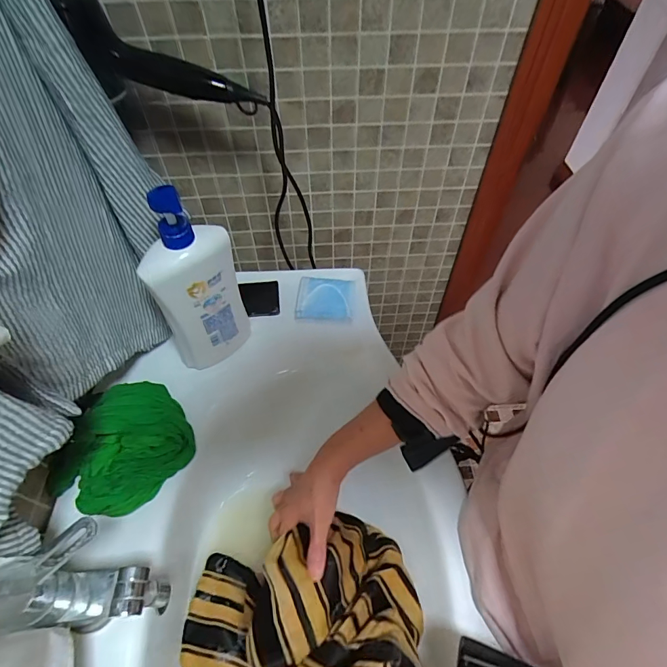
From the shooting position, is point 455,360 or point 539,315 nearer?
point 539,315

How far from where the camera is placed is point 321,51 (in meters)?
0.58

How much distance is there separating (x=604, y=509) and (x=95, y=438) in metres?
0.53

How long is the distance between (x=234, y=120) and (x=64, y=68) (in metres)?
0.29

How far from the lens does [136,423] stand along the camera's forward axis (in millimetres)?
513

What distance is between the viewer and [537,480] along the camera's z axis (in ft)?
1.07

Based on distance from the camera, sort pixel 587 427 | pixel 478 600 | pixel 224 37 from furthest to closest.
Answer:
pixel 224 37 → pixel 478 600 → pixel 587 427

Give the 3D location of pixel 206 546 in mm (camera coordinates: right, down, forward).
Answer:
(-186, 312, 592)

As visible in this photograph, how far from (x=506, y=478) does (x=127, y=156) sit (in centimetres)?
52.3

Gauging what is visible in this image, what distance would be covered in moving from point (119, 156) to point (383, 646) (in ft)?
1.93

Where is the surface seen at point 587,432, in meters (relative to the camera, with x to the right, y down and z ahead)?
(0.171, 0.067, 0.272)

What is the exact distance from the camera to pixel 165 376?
0.62m

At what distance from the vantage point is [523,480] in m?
0.35

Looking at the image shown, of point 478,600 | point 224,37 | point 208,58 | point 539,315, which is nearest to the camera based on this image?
point 539,315

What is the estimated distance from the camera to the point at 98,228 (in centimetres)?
48.4

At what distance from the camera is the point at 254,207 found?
2.616 feet

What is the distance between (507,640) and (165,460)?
16.91 inches

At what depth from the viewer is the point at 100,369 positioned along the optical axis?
0.50m

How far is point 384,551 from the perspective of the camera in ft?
1.67

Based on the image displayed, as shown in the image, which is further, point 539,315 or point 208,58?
point 208,58

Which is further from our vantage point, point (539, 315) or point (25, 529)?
point (25, 529)

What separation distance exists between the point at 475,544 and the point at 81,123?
608mm

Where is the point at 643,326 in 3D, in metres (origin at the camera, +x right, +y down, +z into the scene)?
(0.176, -0.004, 0.230)
